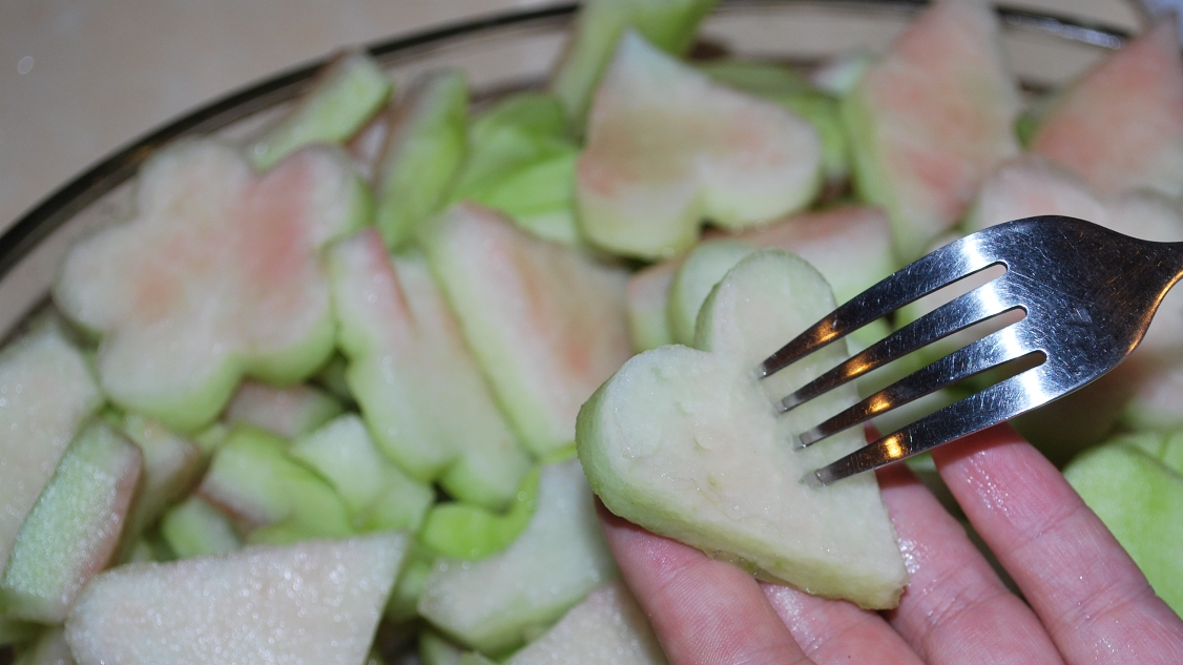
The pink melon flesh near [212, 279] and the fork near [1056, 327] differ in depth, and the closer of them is the fork.
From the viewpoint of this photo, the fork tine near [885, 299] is 23 cm away.
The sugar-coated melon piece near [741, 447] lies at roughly 23 cm from the camera.
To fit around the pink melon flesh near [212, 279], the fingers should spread 6 cm.
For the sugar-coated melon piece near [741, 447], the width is 4 cm.
